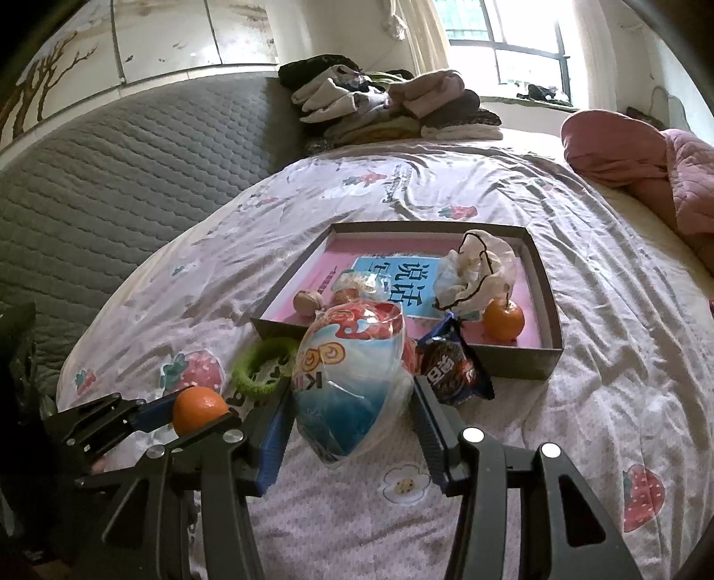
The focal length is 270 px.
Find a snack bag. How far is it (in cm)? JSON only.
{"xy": [352, 379], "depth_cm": 8.7}
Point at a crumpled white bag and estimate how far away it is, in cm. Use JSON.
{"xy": [475, 272], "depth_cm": 25.2}
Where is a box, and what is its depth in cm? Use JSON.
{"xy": [550, 312], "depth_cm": 21.0}
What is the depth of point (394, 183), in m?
0.579
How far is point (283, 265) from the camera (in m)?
0.407
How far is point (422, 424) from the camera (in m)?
0.092
